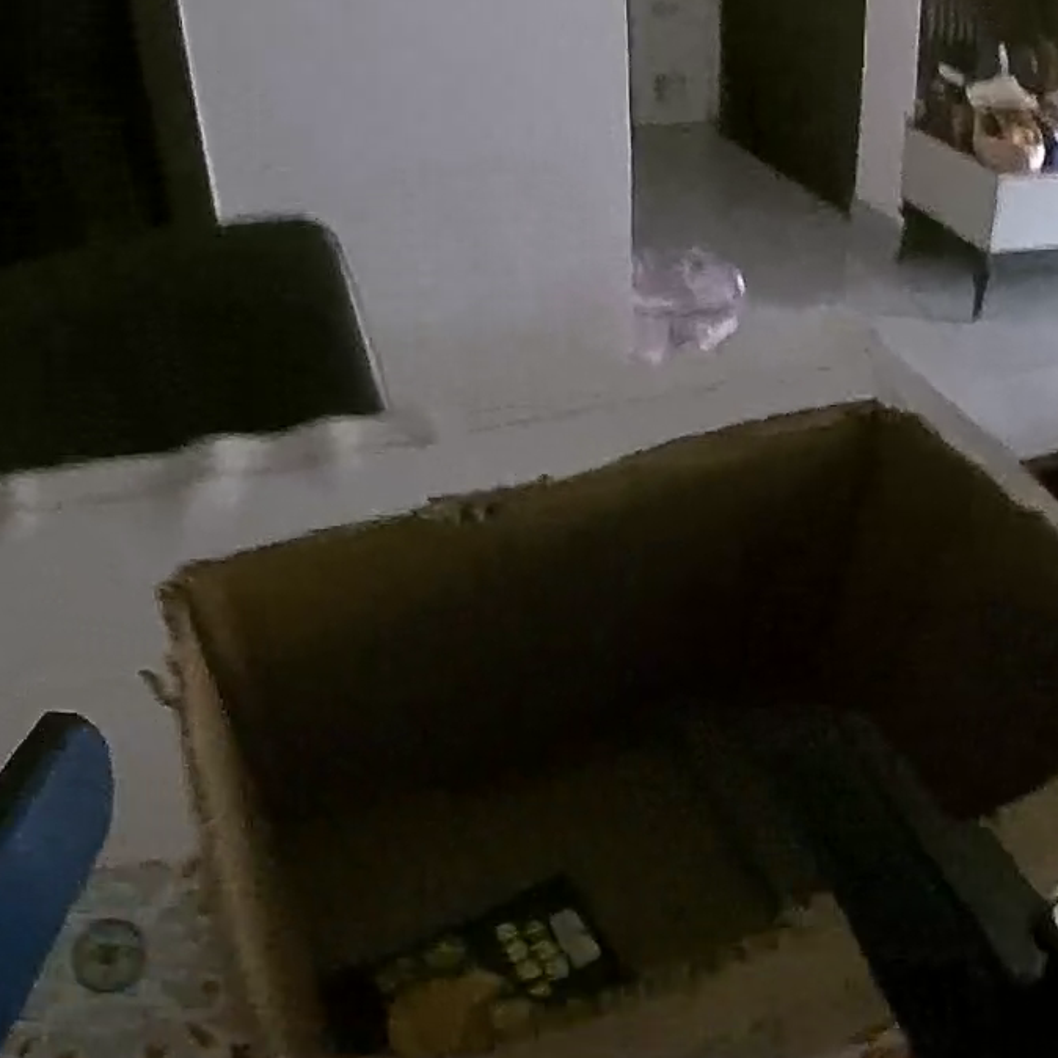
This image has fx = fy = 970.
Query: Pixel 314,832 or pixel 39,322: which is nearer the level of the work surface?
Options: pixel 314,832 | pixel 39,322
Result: pixel 314,832
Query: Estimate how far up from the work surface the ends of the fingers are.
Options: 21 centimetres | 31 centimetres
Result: 21 centimetres
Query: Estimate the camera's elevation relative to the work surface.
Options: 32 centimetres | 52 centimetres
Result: 32 centimetres
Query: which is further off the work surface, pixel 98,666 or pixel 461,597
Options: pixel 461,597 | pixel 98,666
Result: pixel 461,597
